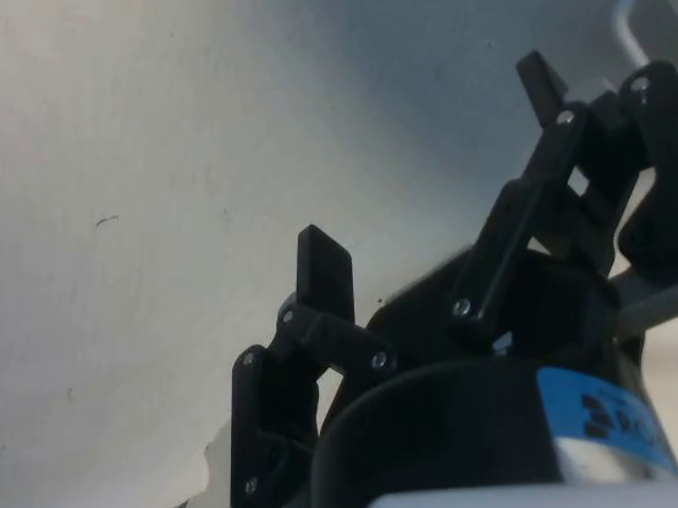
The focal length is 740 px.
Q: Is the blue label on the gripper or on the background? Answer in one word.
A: Gripper
Q: What distance separates the spot at pixel (363, 216) from the camera, in cm?
A: The spot at pixel (363, 216) appears at a camera distance of 51.8 centimeters.
Q: Camera distance of the spot at (116, 142), in cm?
A: The spot at (116, 142) is at a depth of 48.2 centimeters.
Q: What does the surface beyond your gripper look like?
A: Pale, with a few small dark marks
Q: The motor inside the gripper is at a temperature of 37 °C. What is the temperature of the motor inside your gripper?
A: 37 °C
Q: Report the depth value at the spot at pixel (277, 217). [cm]
A: The camera is separated from the spot at pixel (277, 217) by 51.0 centimeters.
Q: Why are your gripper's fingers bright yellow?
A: The gripper's fingers are black, not yellow.
